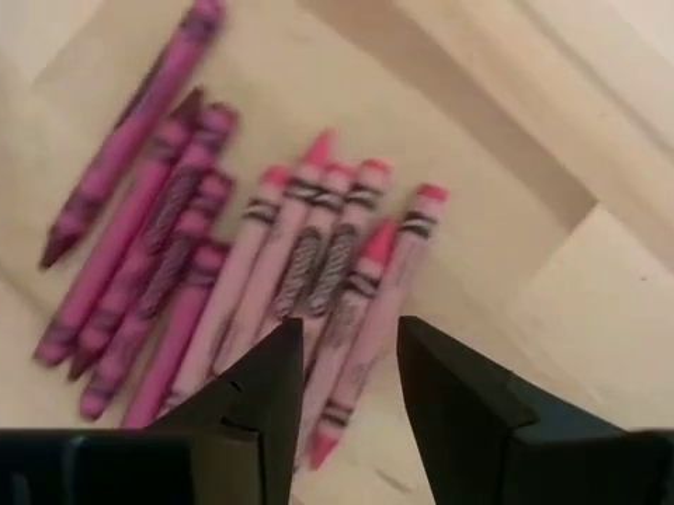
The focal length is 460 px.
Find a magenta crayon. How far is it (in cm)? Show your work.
Pixel: (218, 118)
Edges: (35, 355), (236, 115)
Size in pixels = sqrt((236 - 35)^2 + (355 - 115)^2) = 313 px
True size ≈ 9.2 cm
Distance from the camera = focal length * true size / size in pixels = 460 * 9.2 / 313 = 13.5 cm
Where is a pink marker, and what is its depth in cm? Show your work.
Pixel: (420, 219)
Edges: (318, 468), (436, 187)
Size in pixels = sqrt((436 - 318)^2 + (468 - 187)^2) = 305 px
True size ≈ 9.1 cm
Distance from the camera = focal length * true size / size in pixels = 460 * 9.1 / 305 = 13.7 cm
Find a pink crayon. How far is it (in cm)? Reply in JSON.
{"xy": [145, 406], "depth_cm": 13.1}
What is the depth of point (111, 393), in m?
0.134
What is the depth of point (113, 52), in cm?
13.4
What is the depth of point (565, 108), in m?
0.137
